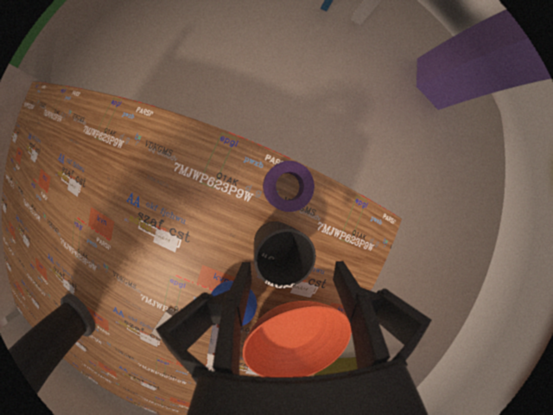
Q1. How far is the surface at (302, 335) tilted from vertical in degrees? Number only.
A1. 90

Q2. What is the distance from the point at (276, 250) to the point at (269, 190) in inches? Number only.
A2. 3

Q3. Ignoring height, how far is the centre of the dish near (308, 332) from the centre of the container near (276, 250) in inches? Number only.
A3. 6

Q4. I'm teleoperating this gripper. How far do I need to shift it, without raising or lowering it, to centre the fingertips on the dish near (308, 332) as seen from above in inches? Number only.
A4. 6

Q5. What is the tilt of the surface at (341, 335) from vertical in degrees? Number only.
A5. 19

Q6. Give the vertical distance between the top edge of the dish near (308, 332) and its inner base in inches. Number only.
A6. 2

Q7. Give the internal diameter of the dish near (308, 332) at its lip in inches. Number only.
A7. 6

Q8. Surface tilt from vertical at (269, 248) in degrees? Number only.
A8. 90

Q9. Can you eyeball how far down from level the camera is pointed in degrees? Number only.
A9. 79

